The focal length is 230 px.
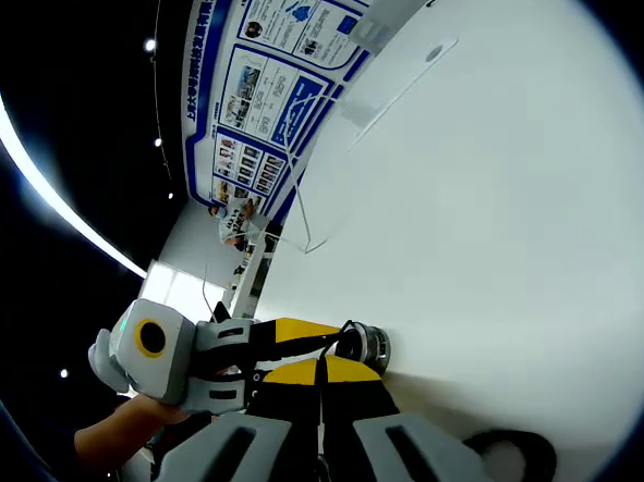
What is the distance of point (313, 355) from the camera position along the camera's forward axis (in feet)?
0.722

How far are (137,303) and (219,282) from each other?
13.260 ft

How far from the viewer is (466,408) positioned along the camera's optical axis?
0.206 feet

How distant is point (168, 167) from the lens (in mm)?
3011

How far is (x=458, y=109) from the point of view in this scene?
0.148 m

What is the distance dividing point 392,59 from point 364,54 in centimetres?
152.3

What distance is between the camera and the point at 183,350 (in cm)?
14.2

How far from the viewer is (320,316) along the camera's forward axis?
9.41 inches

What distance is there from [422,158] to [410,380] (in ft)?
0.560

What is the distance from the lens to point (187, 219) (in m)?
3.900

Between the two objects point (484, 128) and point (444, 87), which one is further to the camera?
point (444, 87)

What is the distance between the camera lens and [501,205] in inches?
3.58

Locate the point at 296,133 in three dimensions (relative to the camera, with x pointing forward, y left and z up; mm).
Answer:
(2378, 279, 1211)

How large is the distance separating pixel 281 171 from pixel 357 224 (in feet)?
9.606

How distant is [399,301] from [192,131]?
130.93 inches

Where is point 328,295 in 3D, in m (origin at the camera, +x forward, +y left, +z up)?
(0.243, -0.007, -0.059)

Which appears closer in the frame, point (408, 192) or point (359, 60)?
point (408, 192)

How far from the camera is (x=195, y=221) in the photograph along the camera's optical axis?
3937 millimetres

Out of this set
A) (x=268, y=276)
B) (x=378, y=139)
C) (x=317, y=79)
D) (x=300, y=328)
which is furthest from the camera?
(x=317, y=79)

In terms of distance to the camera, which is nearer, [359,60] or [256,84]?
[359,60]

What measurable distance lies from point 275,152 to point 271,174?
429mm

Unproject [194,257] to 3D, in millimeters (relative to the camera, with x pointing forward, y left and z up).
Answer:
(3724, 2309, -277)

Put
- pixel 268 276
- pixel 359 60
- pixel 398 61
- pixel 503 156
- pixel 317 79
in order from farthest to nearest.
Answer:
pixel 317 79 > pixel 359 60 > pixel 268 276 > pixel 398 61 > pixel 503 156
